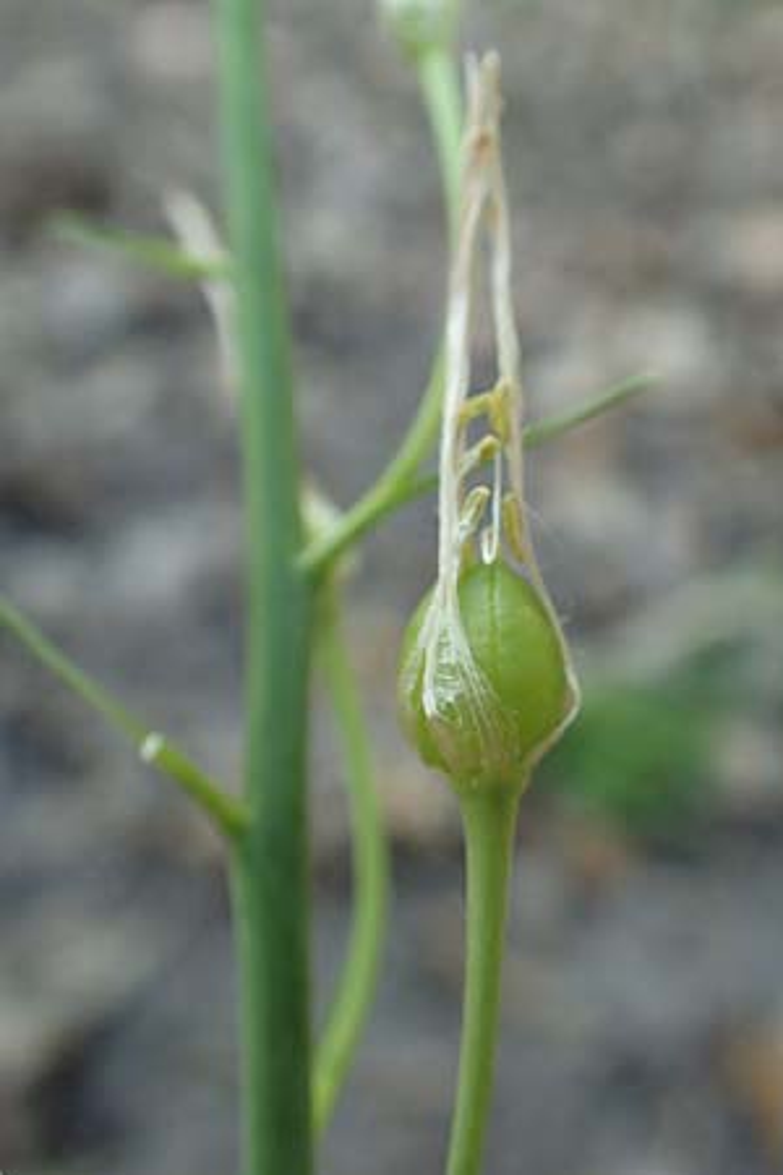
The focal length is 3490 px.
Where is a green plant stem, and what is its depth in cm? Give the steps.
Position in the image: (361, 876)
Edges: (319, 1131), (335, 594)
Apparent size = sqrt((335 - 319)**2 + (1131 - 594)**2) = 537 px
Physical size ~ 2.0 cm
Depth = focal length * physical size / apparent size = 3490 * 2.0 / 537 = 13.0 cm
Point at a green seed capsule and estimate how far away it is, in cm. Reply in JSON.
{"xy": [484, 680], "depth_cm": 10.0}
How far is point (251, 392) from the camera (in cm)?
12.1
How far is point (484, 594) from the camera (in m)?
0.100
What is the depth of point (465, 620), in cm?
10.0
